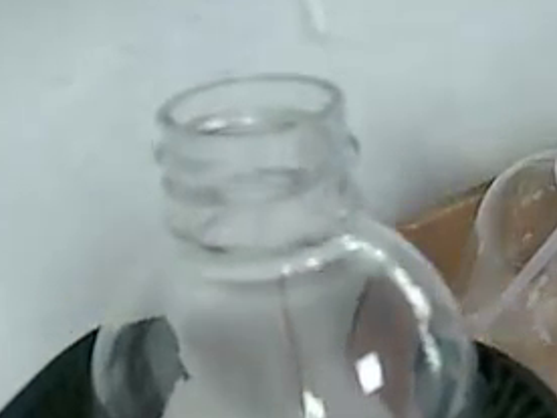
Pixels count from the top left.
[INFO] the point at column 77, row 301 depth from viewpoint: 27.4cm
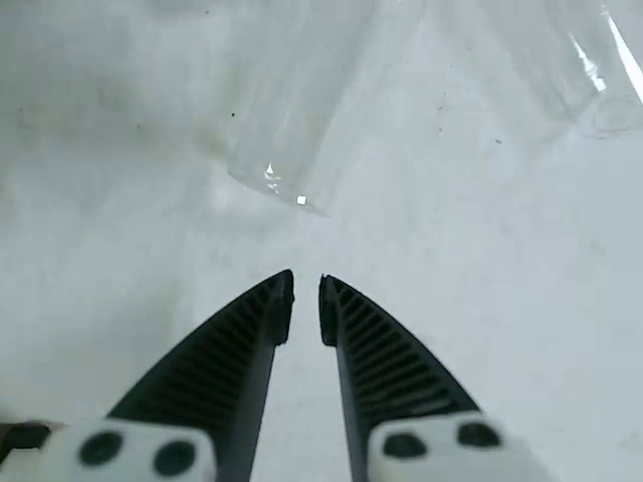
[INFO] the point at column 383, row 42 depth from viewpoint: 18.9cm
